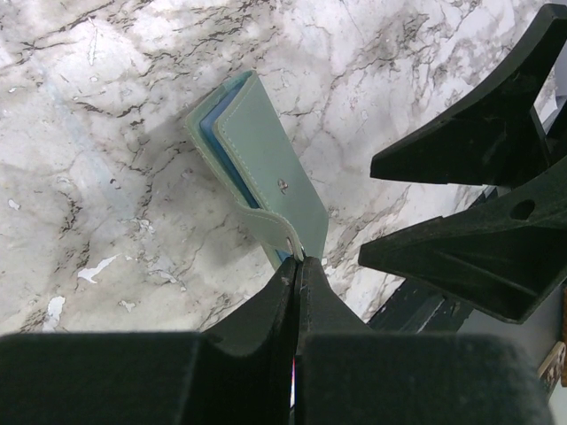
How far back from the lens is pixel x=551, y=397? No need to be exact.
Roughly 73cm.
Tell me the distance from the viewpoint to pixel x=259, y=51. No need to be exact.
Roughly 23cm.
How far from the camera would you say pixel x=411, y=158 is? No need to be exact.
Roughly 22cm.
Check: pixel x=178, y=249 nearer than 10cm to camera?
Nope.
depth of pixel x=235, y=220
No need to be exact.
Roughly 24cm.
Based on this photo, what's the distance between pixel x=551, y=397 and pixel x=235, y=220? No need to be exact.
Roughly 84cm.
